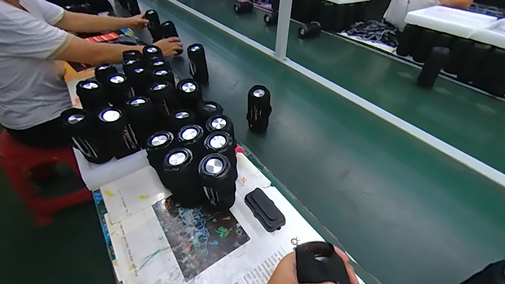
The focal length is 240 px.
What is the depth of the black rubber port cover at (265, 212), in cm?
55.0
